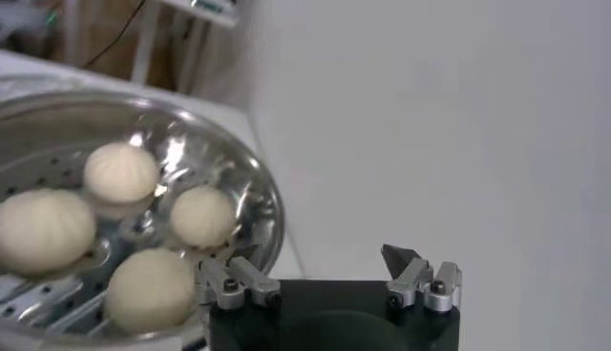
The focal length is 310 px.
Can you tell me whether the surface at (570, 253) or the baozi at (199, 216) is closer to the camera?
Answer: The surface at (570, 253)
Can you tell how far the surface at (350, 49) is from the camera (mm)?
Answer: Approximately 573 millimeters
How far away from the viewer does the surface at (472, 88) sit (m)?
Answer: Approximately 0.365 meters
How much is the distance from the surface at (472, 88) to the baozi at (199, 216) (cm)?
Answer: Approximately 34.9 centimeters
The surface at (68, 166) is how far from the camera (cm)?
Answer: Approximately 36.1 centimeters
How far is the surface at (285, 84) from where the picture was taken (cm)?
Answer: Approximately 77.3 centimeters
